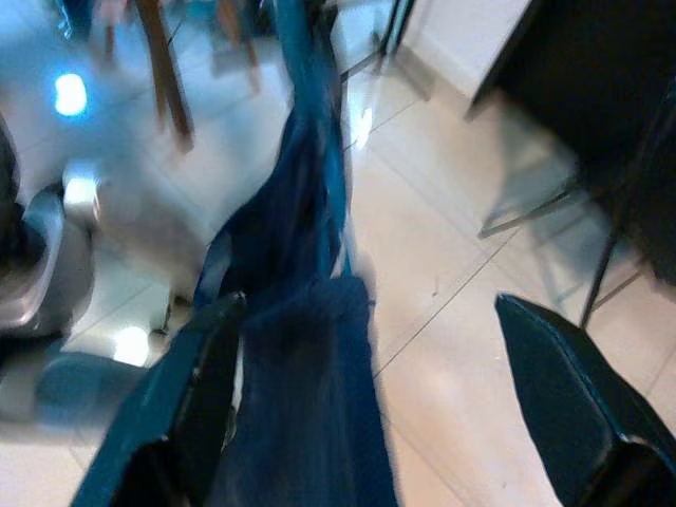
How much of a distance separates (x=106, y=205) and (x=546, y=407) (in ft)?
1.555

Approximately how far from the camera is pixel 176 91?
1.066 meters

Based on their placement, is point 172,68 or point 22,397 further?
point 172,68

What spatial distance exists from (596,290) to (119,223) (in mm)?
1023

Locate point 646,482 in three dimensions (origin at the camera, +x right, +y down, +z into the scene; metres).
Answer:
(0.050, 0.037, 0.068)

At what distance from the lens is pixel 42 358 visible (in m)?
0.382

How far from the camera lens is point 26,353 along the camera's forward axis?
0.374 meters

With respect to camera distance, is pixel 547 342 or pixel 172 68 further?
pixel 172 68

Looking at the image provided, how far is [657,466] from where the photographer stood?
67mm

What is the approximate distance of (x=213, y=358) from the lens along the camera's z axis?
0.280 ft

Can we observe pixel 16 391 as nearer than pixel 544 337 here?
No

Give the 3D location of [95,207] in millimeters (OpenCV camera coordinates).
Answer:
(-242, -41, 424)

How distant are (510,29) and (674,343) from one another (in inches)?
38.85

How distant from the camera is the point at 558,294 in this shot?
1217 mm

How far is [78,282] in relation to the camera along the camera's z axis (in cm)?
40.7

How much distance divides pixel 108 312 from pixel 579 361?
1.134m

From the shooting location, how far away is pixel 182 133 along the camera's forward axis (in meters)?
1.204

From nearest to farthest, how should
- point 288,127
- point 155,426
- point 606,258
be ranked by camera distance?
point 155,426 → point 288,127 → point 606,258

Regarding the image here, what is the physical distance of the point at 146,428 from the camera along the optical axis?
6.8 cm

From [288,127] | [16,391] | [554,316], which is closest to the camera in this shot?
[554,316]

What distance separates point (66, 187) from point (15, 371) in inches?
7.01

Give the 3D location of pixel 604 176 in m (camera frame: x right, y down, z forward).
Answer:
(0.573, -0.154, 0.911)

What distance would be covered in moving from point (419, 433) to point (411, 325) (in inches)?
10.33
